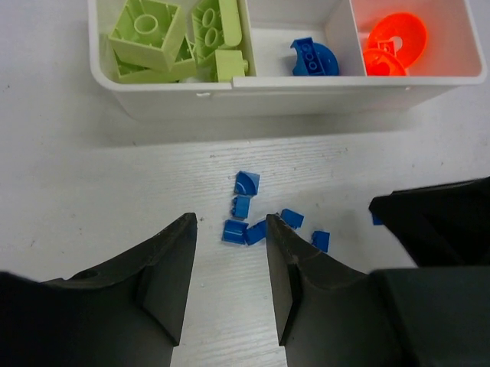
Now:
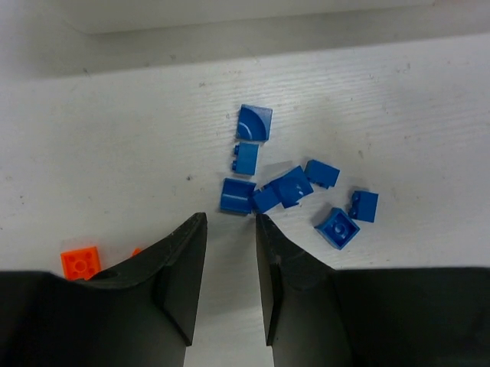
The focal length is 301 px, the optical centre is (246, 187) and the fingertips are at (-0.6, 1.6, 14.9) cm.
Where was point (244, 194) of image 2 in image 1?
[240, 231]
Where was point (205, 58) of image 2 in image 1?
[215, 139]
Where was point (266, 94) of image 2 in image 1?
[255, 164]
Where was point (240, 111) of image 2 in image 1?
[237, 174]
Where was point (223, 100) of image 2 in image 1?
[226, 167]
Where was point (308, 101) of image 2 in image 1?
[282, 169]
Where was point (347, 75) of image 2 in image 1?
[307, 153]
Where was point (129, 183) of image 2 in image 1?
[159, 221]
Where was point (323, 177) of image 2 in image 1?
[293, 221]
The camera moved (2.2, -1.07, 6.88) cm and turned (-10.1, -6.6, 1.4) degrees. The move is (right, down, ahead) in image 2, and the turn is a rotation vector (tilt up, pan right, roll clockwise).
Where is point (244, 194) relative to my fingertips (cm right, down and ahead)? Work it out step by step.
Match in image 1: (240, 231)
Lens distortion: small
With the camera's turn undone = (240, 231) rotated by (10.1, 6.6, -1.4) degrees = (275, 177)
Parallax in x = 275 - 244 = 31 px
Pixels from centre = 275 - 246 = 29 px
Depth = (focal length * move right - pixels from centre * move ahead) / parallax = (301 * 2.2 - 29 * 6.88) / 31 = (662.2 - 199.52) / 31 = 462.68 / 31 = 14.9 cm
Right of the camera = (x - centre x) * depth / focal length = (244 - 246) * 14.9 / 301 = -0.1 cm
Down from the camera = (y - centre y) * depth / focal length = (194 - 187) * 14.9 / 301 = 0.3 cm
From the fingertips = (right, down, depth) - fingertips = (-0.1, 0.3, 14.9) - (-0.6, 1.6, 14.9) = (0.5, -1.3, 0.0) cm
If I closed now, would that point be between the fingertips? maybe
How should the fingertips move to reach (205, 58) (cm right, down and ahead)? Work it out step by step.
Match in image 1: (215, 139)
Lens distortion: small
With the camera's turn undone = (215, 139) rotated by (10.1, 6.6, -1.4) degrees = (247, 83)
Parallax in x = 247 - 205 = 42 px
Pixels from centre = 247 - 246 = 1 px
Depth = (focal length * move right - pixels from centre * move ahead) / parallax = (301 * 2.2 - 1 * 6.88) / 42 = (662.2 - 6.88) / 42 = 655.32 / 42 = 15.6 cm
Right of the camera = (x - centre x) * depth / focal length = (205 - 246) * 15.6 / 301 = -2.1 cm
Down from the camera = (y - centre y) * depth / focal length = (58 - 187) * 15.6 / 301 = -6.7 cm
From the fingertips = (right, down, depth) - fingertips = (-2.1, -6.7, 15.6) - (-0.6, 1.6, 14.9) = (-1.5, -8.3, 0.7) cm
If I closed now, would that point be between the fingertips? no
